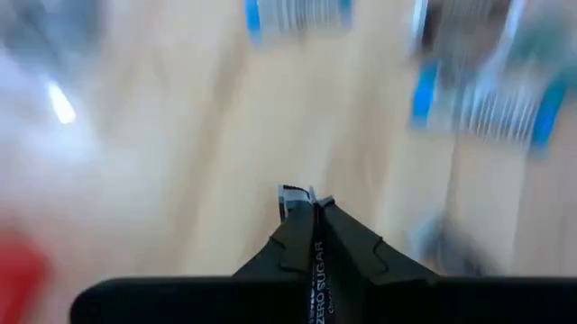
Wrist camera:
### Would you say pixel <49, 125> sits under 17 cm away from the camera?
no

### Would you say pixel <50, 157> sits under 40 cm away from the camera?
yes

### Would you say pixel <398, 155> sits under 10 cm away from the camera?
no

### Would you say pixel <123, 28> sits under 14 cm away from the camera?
no

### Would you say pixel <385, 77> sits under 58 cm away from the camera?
yes

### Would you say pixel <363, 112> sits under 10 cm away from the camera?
no

